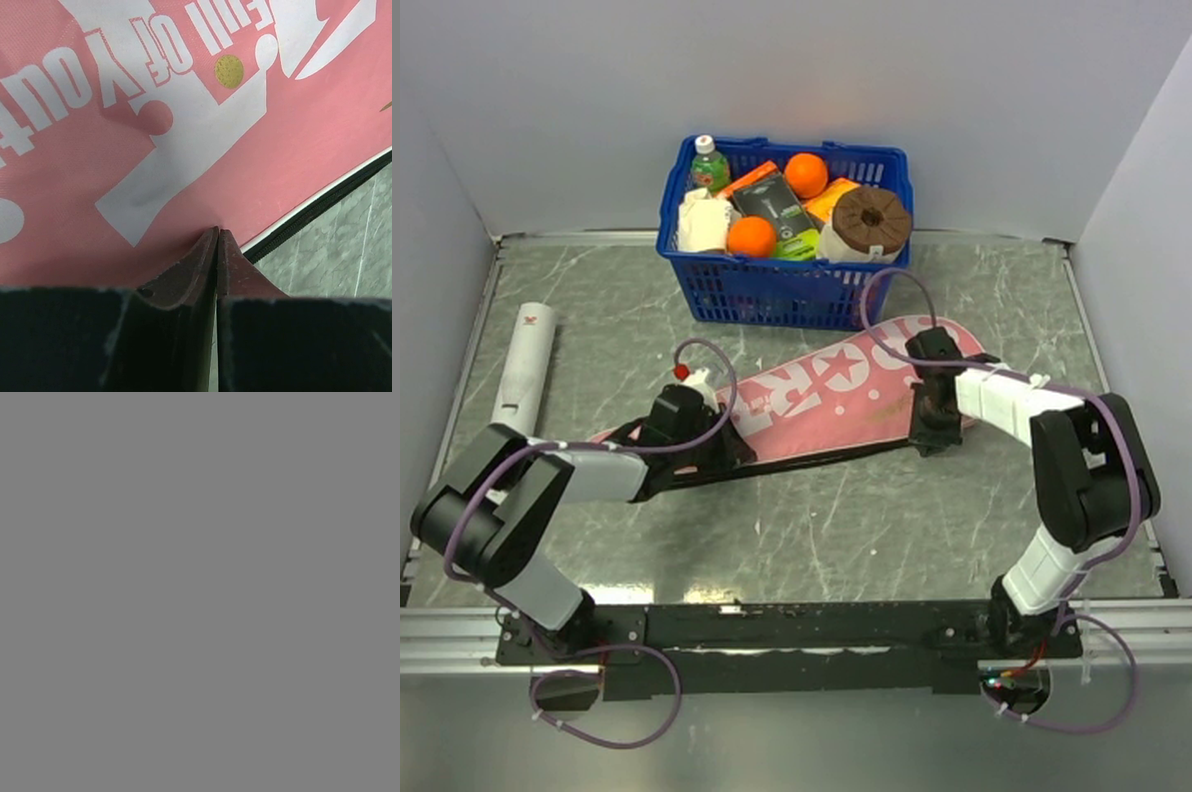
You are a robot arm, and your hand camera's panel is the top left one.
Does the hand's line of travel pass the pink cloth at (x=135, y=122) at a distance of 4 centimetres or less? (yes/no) no
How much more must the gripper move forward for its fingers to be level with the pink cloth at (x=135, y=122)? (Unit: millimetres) Along the tool axis, the pink cloth at (x=135, y=122) sits beyond the tool tip by 8 millimetres.
